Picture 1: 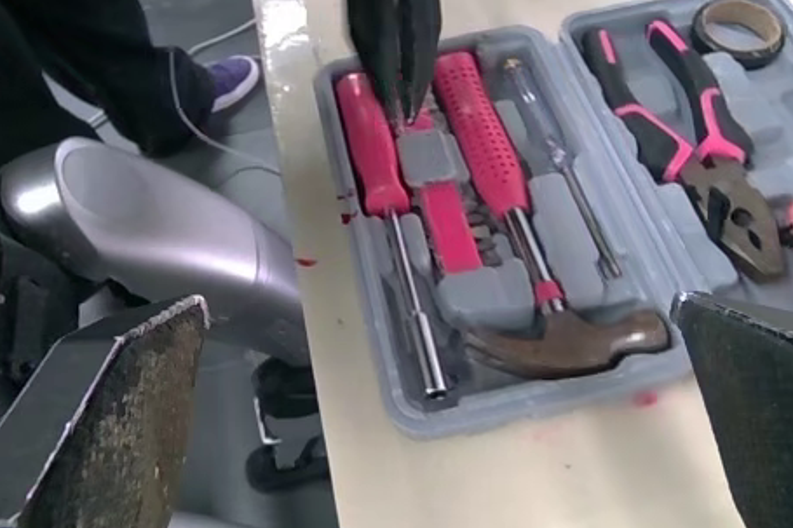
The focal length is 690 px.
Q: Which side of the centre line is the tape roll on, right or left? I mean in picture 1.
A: right
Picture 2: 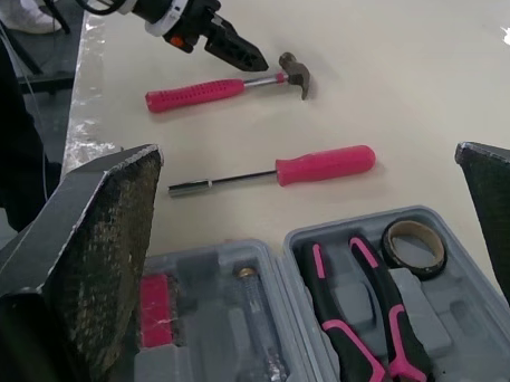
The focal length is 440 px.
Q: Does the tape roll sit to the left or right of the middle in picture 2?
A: right
